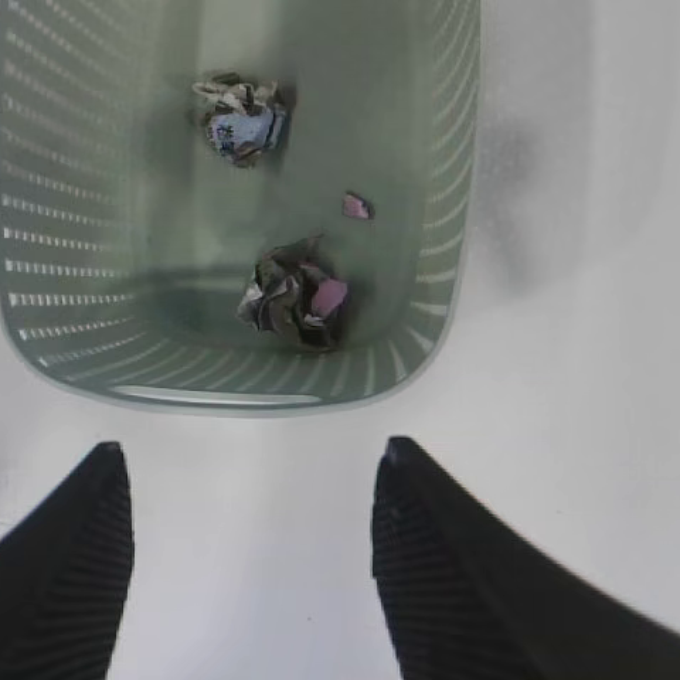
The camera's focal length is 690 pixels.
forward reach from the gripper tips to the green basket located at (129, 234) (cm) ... 19.9
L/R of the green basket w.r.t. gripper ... left
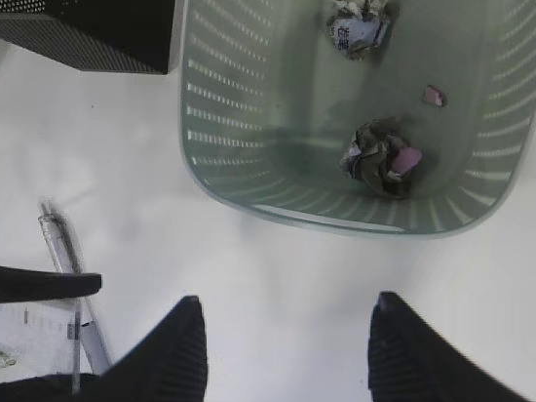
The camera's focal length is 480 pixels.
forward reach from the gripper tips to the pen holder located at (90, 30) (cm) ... 16.9
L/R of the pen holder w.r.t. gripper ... left
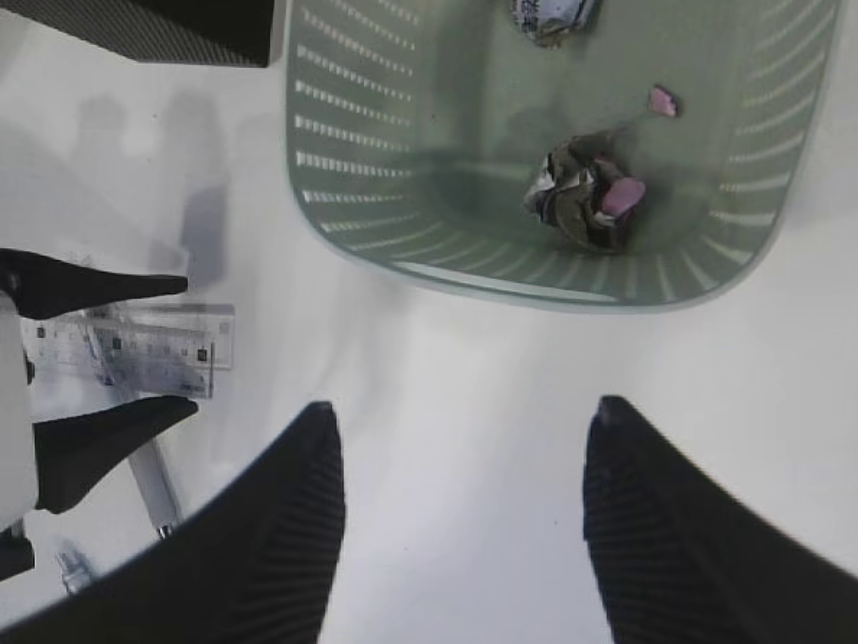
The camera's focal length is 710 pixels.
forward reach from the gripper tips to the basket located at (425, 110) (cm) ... 20.2
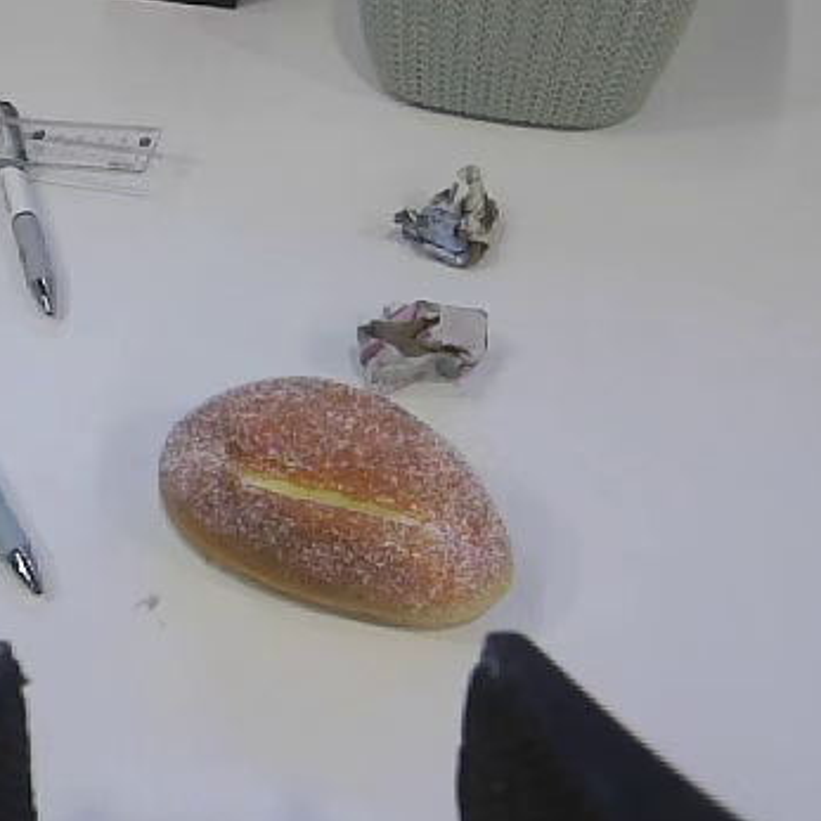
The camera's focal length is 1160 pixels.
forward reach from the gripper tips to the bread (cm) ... 20.0
